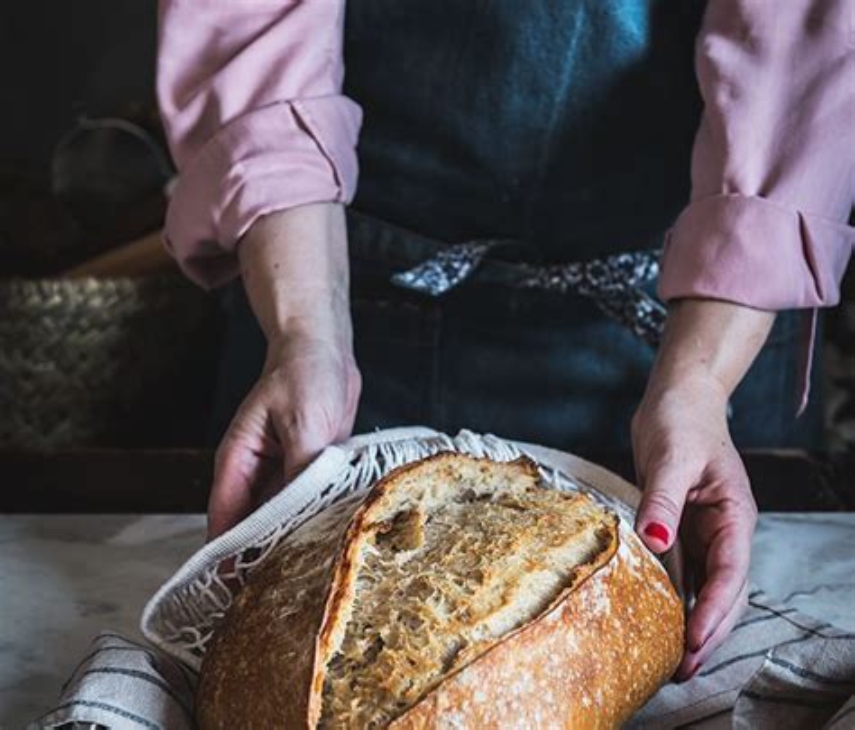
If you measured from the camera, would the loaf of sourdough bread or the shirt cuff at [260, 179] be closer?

The loaf of sourdough bread is closest.

